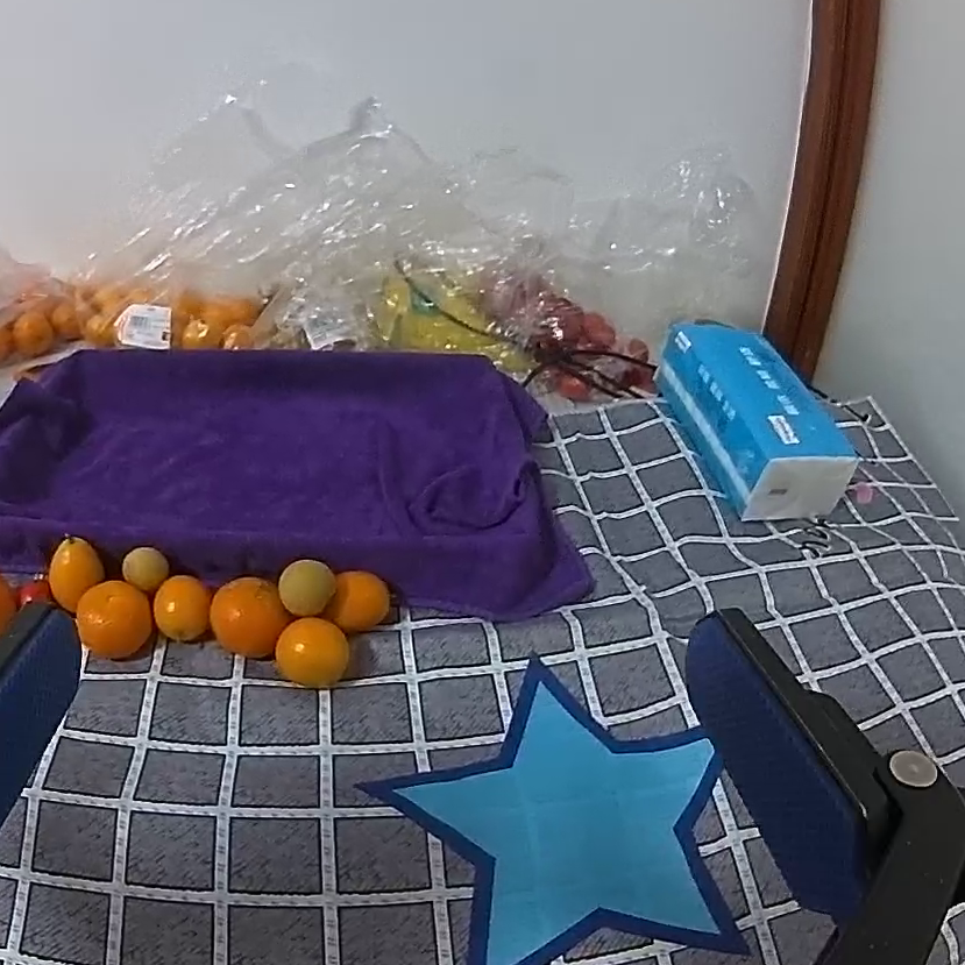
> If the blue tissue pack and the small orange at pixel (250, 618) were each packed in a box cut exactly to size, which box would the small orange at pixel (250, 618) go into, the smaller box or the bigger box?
The smaller box.
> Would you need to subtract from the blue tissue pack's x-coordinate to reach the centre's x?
Yes.
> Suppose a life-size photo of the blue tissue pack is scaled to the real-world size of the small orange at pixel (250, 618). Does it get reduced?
Yes.
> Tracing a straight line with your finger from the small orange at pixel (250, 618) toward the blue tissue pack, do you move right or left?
Right.
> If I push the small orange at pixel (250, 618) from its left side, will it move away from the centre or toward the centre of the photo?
Toward the centre.
